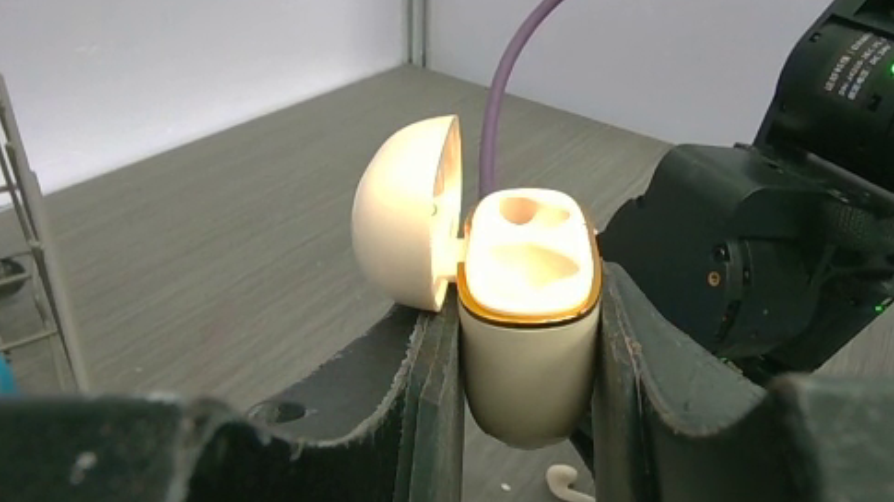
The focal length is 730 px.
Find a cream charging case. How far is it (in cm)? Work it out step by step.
Location: (520, 264)
Edges: (392, 136), (590, 396)
Size in the image = √((590 - 392)² + (396 - 136)²) = 327 px
Real size ≈ 4.9 cm
Distance from the camera = focal length · real size / size in the image = 730 · 4.9 / 327 = 10.9 cm
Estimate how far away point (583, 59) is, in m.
0.914
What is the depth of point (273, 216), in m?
0.639
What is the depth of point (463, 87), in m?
0.966
